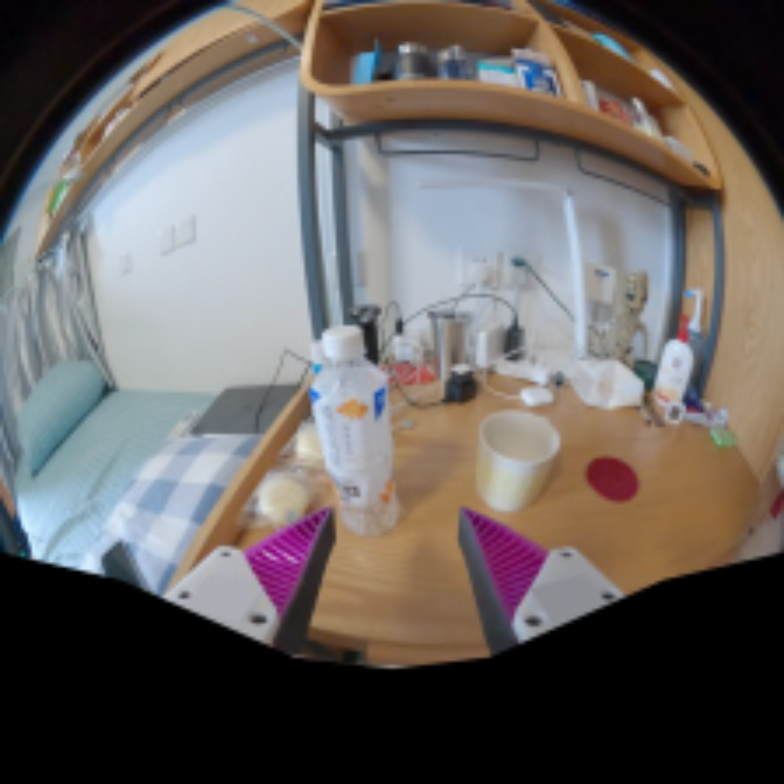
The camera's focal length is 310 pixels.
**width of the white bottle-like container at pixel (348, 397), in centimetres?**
5.5 centimetres

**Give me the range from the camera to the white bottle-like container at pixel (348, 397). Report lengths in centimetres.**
20.1 centimetres

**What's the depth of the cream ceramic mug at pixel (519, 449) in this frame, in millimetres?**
342 millimetres

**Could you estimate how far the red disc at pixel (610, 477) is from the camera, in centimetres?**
31.5 centimetres

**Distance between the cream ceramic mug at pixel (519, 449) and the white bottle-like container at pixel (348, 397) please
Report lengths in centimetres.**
23.9 centimetres

